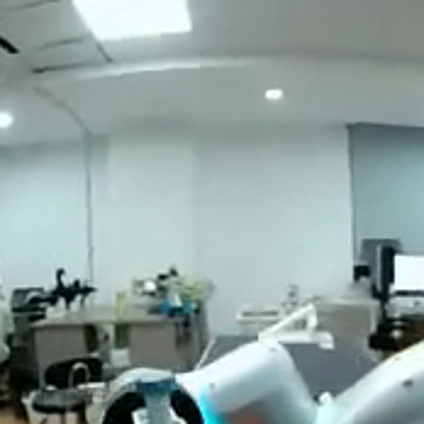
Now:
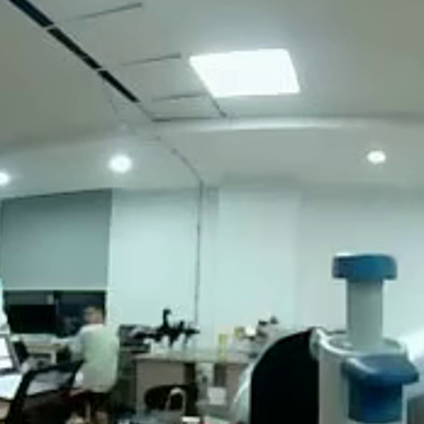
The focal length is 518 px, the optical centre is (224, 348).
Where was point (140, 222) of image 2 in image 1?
[26, 179]
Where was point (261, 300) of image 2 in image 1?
[160, 251]
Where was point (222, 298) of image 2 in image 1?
[118, 252]
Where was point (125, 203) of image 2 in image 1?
[10, 160]
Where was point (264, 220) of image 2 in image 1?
[157, 167]
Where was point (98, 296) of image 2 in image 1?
out of view
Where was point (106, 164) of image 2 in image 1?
out of view
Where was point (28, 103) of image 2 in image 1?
out of view
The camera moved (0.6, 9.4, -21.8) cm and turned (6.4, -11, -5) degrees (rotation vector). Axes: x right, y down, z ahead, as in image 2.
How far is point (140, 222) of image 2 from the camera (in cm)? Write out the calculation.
Match in image 1: (26, 179)
Lens distortion: too large to triangulate
Depth ≈ 540.5 cm
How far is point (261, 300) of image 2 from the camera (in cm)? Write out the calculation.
Match in image 1: (160, 251)
Lens distortion: small
Corrected for the turn = (160, 251) rotated by (-6.4, 11, 5) degrees = (266, 309)
Shift in y = 309 − 300 = 9 px, too small to triangulate
Depth ≈ 512.7 cm
